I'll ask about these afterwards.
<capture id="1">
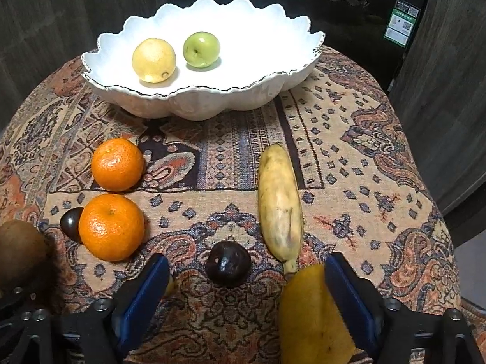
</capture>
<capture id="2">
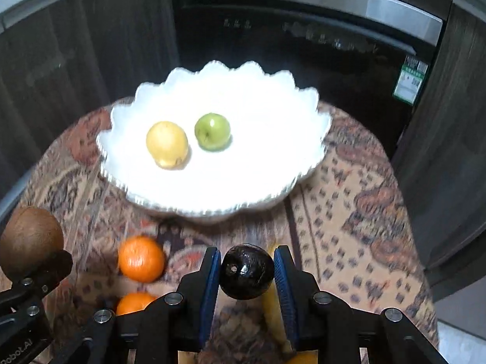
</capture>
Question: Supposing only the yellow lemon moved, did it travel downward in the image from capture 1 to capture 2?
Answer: yes

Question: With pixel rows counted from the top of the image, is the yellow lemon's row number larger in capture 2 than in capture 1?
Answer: yes

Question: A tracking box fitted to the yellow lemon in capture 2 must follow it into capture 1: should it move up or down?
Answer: up

